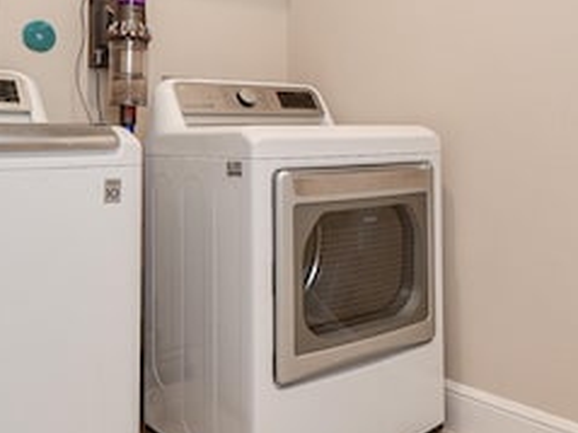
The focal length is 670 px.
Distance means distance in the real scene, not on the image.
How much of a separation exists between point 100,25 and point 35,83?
10.4 inches

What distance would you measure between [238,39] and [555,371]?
1449 mm

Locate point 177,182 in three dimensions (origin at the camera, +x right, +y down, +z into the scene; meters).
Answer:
(-0.27, -0.10, 1.73)

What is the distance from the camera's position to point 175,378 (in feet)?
5.95

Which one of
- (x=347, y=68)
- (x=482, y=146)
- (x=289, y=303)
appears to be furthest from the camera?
(x=347, y=68)

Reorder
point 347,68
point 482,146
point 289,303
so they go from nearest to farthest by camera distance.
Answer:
point 289,303, point 482,146, point 347,68

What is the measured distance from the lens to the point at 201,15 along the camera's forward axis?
2211 millimetres

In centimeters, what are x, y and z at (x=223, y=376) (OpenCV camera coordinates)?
(-14, 35, 160)

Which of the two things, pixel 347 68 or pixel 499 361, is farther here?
pixel 347 68

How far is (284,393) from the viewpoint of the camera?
60.5 inches

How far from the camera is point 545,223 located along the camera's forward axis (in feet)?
5.46

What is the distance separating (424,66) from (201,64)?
76 cm

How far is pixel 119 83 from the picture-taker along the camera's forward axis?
1.94 m

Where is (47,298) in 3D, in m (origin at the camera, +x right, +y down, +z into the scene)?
(-0.41, 0.13, 1.24)

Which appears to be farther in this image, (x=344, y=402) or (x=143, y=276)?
(x=143, y=276)

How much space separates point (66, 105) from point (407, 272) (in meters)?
1.08

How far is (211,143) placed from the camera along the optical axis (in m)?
1.58

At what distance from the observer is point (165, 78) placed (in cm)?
205

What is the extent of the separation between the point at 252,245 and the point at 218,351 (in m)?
0.30

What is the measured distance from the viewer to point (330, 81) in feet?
7.41

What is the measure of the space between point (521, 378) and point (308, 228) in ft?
2.40

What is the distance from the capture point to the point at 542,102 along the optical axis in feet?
5.33

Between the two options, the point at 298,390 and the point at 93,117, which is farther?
the point at 93,117
